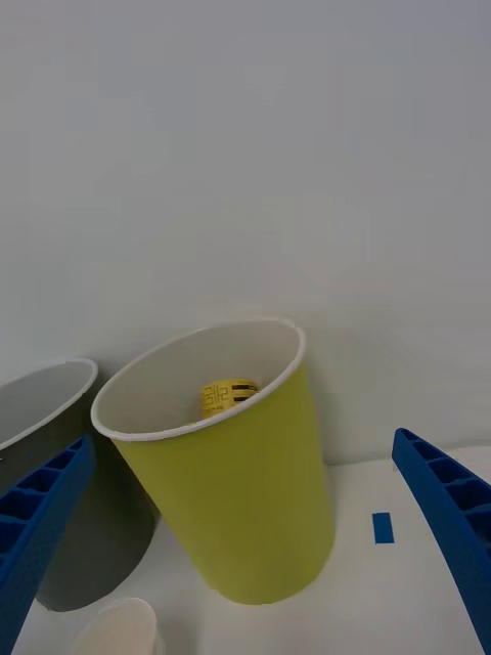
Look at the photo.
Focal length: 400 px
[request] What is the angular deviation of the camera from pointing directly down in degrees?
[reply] 70
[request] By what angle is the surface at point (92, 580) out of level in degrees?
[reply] 89
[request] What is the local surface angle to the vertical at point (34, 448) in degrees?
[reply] 18
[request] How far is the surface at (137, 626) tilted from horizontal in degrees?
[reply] 33
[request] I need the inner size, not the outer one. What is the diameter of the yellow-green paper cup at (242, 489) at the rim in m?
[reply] 0.195
